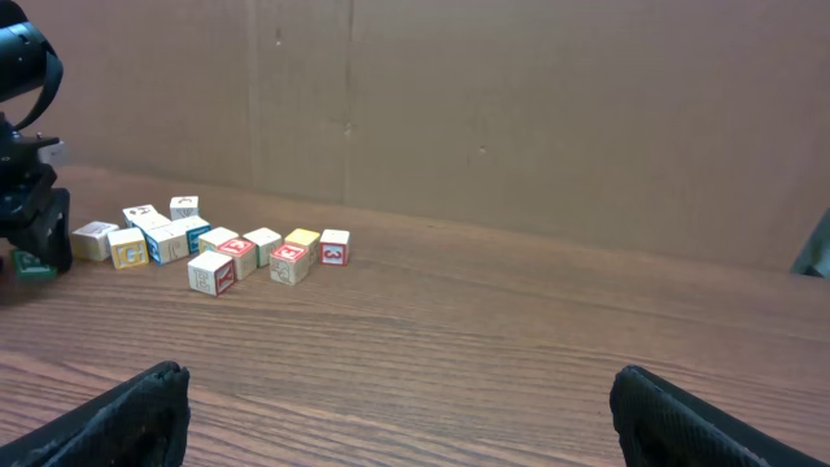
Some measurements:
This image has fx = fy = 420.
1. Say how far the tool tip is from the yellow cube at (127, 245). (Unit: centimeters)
44.0
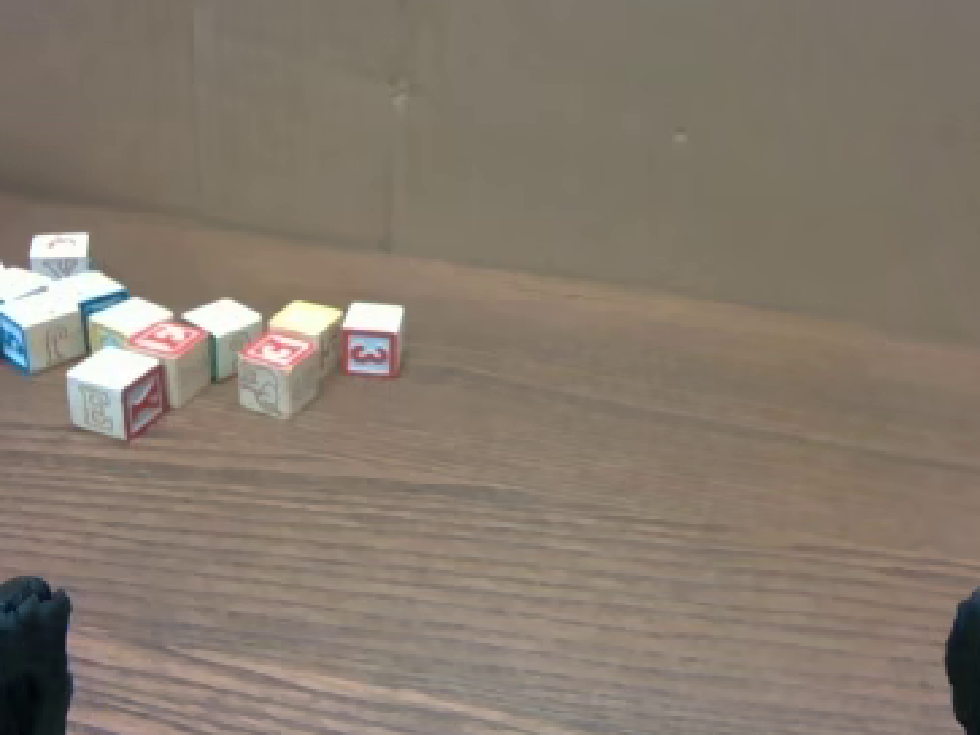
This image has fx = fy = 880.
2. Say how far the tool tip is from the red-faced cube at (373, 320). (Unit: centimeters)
39.1
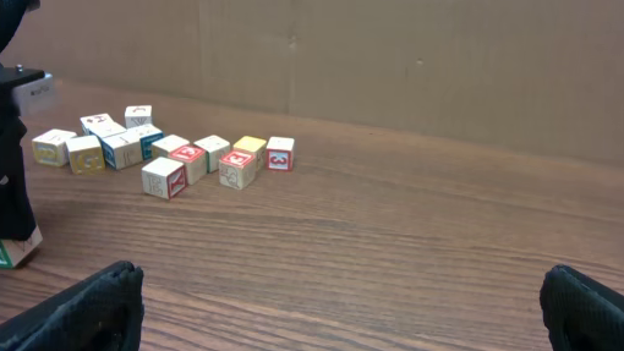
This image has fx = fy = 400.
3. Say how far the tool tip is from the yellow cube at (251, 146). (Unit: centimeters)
39.2
